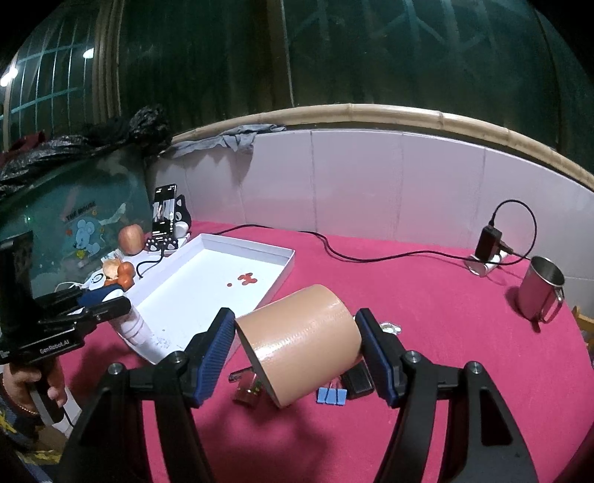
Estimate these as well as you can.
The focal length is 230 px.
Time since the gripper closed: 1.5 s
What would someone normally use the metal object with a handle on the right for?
It is a mug, normally used for holding drinks.

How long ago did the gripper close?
The gripper closed 1.5 s ago.

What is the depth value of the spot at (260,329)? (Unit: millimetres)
It's 89 millimetres away.

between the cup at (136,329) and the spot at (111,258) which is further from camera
That would be the spot at (111,258).

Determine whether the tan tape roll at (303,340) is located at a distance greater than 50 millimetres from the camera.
Yes.

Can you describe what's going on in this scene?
A two-jawed gripper is holding a wide tan roll above a table scattered with small items. A shallow white box and a few round objects sit to the left, while a black cable runs across the back towards a plug and a metal mug. Behind the table are pale tiles and dark windows, and someone's hand holds another black device at the left edge.

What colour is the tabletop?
The tabletop is bright pink.

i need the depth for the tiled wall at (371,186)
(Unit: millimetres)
The camera is 458 millimetres from the tiled wall at (371,186).

